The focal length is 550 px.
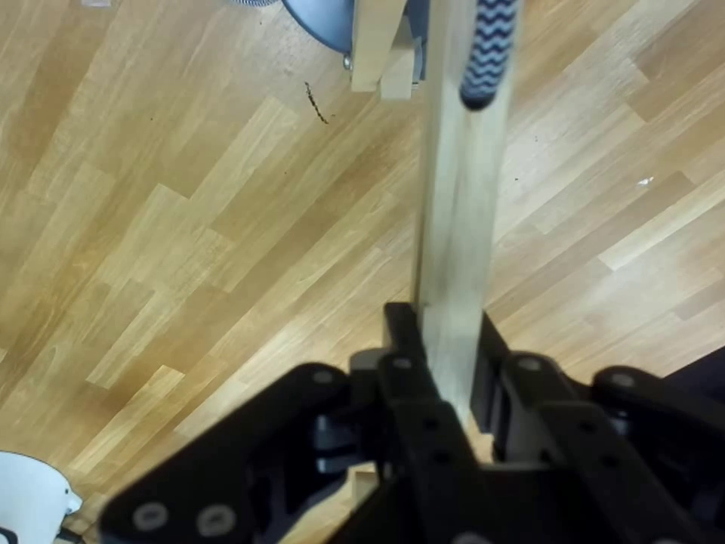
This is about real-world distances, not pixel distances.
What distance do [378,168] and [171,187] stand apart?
0.159m

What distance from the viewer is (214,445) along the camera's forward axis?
0.317 ft

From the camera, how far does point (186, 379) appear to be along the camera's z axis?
57.0 centimetres

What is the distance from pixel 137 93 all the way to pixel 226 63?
67 millimetres

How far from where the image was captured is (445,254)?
0.138 metres

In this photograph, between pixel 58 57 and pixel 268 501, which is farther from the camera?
pixel 58 57

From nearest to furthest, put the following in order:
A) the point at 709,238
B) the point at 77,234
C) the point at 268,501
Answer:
the point at 268,501, the point at 77,234, the point at 709,238

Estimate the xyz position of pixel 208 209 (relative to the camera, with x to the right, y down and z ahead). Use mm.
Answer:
(-122, -49, 434)

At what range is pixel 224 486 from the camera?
88 mm

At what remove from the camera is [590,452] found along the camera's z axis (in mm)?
92

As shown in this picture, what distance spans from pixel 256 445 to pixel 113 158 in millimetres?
365

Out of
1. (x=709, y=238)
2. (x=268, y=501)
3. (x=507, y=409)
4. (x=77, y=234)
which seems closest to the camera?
(x=268, y=501)

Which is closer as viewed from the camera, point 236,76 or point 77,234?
point 236,76

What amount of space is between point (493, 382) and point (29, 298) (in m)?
0.484

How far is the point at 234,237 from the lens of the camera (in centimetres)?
45.3

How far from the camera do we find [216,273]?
1.567 ft

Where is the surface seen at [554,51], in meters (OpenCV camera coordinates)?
(0.124, -0.143, 0.366)

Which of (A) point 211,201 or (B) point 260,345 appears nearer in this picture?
(A) point 211,201

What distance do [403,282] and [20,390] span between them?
1.396 feet

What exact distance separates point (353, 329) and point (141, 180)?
23.2cm

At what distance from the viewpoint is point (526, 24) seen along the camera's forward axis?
0.354m

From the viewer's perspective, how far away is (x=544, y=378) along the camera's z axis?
124mm

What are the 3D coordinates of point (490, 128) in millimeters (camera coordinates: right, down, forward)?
(28, -32, 125)
